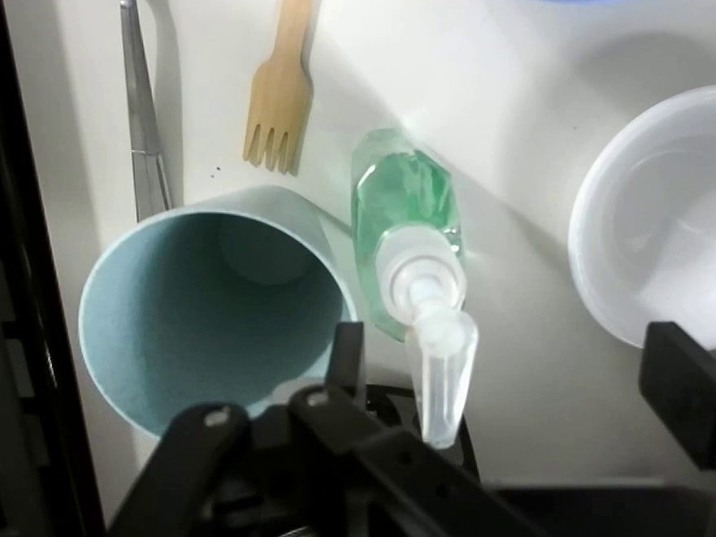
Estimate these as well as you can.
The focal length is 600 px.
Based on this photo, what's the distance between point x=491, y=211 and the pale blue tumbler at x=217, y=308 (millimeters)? About 150 mm
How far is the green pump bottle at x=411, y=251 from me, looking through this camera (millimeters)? About 190 mm
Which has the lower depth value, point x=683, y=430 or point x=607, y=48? Point x=683, y=430
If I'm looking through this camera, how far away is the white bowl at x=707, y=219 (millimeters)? About 316 mm
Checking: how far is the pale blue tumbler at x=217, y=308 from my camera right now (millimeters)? About 289 mm
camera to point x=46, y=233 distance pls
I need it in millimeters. About 318 mm
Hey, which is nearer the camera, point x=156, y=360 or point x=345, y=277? Point x=156, y=360
